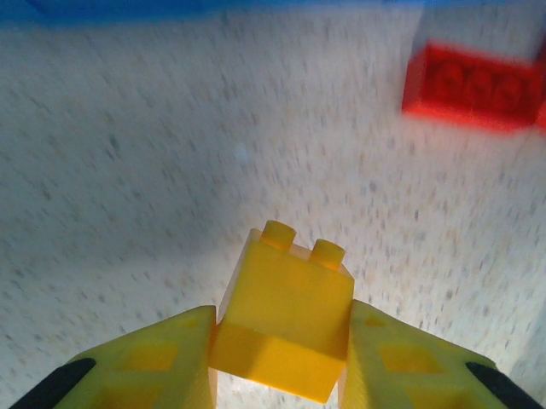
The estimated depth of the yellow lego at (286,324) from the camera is 8 centimetres.
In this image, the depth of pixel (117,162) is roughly 17 centimetres.
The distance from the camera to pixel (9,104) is 16 centimetres.
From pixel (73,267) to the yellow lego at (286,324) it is 13 centimetres.
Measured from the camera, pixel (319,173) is 18 centimetres away.
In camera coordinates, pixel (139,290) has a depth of 17 centimetres.
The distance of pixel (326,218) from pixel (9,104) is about 17 centimetres.
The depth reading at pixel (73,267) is 16 centimetres.
